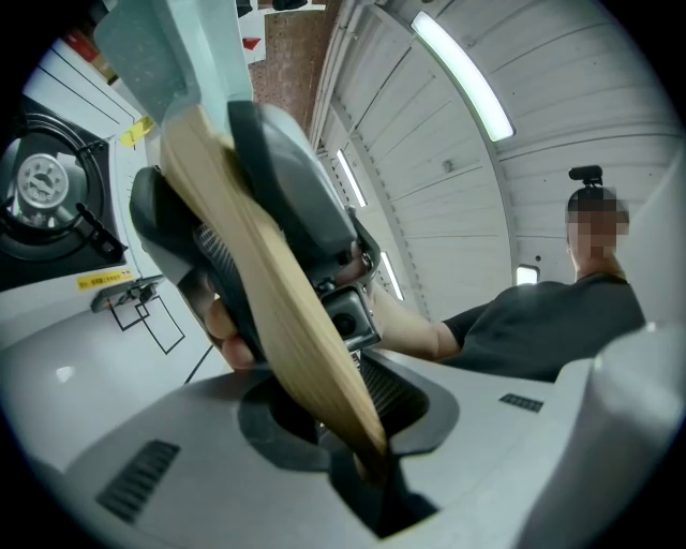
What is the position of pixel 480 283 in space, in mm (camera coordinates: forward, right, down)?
(1840, 1859, 136)

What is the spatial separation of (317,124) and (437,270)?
12.523ft

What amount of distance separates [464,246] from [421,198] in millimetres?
913

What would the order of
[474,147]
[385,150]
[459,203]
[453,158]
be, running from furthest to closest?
[385,150] → [459,203] → [453,158] → [474,147]

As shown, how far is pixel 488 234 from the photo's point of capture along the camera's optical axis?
1462 mm

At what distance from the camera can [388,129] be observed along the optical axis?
1.87 m

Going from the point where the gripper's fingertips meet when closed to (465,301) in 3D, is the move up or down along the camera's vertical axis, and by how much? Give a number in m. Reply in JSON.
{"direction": "down", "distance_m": 0.402}

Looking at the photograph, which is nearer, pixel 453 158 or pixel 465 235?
pixel 453 158

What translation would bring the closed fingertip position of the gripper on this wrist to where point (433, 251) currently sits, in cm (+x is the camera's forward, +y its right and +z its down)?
(235.0, 144.6, -42.2)

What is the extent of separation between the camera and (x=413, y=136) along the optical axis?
64.00 inches

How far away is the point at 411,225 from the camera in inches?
104.84

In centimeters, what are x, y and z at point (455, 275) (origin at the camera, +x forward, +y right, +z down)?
(223.9, 170.8, 2.0)

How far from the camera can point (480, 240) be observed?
5.219 ft

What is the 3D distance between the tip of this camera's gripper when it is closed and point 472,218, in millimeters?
2197

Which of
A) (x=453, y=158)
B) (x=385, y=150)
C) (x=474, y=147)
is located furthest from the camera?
(x=385, y=150)

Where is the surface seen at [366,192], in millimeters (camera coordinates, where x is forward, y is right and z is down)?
(3320, 454, -1793)

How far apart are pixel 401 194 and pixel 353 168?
149.4 cm

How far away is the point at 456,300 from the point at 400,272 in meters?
1.42

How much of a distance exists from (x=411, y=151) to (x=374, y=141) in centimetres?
82.7

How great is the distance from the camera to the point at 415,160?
1.84 meters

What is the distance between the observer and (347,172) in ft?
9.46

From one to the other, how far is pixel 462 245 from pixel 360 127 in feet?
8.60

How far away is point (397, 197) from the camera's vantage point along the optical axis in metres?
2.60

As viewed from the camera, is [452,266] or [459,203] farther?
[452,266]

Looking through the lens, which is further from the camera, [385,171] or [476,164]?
[385,171]

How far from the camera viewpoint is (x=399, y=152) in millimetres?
1991
